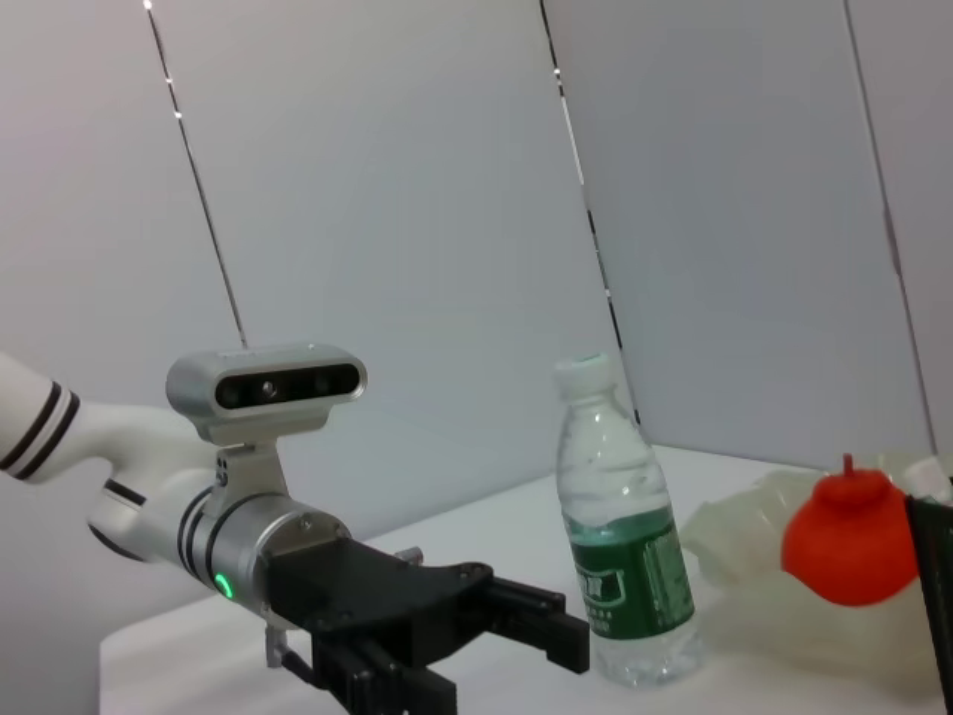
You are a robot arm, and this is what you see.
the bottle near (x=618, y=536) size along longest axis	18.0 centimetres.
